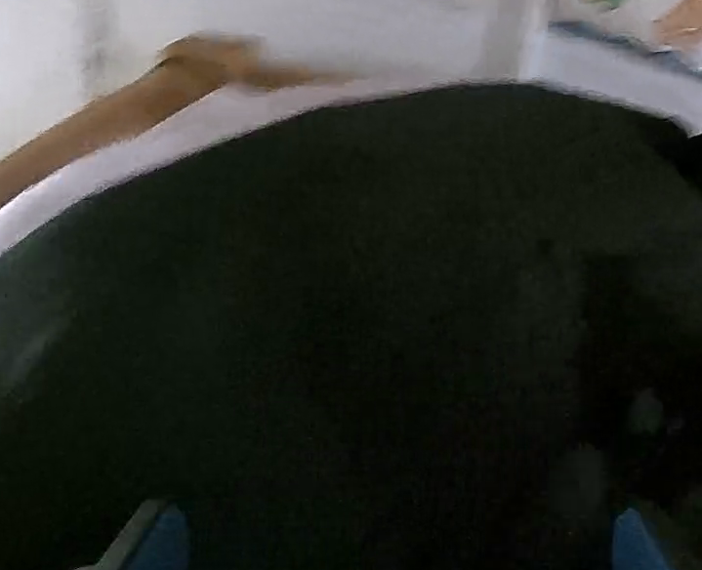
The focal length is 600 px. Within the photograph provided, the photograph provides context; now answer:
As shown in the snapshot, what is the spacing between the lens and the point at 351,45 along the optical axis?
2.166 ft

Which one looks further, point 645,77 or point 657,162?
point 645,77

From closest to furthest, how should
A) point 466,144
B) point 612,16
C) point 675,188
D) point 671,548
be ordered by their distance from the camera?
point 671,548 < point 466,144 < point 675,188 < point 612,16

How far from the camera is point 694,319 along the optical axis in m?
0.310

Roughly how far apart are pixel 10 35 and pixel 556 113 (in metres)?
0.820

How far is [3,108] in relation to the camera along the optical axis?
85.4 cm

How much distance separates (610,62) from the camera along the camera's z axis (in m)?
0.586

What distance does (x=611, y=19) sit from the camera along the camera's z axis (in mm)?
551

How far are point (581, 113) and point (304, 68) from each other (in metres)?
0.377

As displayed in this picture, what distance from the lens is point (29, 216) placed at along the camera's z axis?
1.039 ft

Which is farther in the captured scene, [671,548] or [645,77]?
[645,77]

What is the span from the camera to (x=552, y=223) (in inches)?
12.77

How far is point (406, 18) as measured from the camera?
24.65 inches

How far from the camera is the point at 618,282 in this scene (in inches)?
12.53

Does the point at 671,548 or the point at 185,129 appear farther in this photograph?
the point at 185,129

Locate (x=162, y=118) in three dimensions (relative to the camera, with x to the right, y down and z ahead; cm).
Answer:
(-18.5, -16.5, 55.2)

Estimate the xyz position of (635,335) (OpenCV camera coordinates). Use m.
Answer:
(0.153, 0.025, 0.296)

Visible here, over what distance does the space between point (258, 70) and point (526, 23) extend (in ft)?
0.986

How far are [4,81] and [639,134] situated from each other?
0.912 m

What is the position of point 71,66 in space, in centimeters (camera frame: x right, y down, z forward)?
(-41.1, -32.6, 77.3)

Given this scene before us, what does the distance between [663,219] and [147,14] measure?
2.151 ft

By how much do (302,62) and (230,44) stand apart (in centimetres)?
8.9

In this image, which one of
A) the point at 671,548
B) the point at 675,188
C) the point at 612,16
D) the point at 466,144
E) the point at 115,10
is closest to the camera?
the point at 671,548
